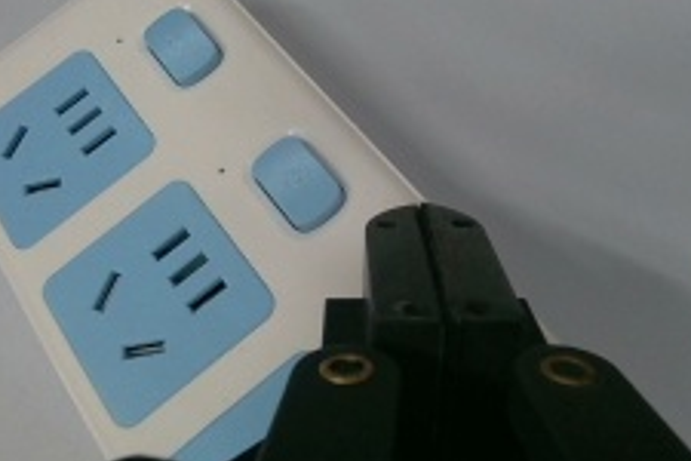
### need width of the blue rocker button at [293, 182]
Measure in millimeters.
12 mm wide.

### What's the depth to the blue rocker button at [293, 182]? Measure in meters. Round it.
0.12 m or so.

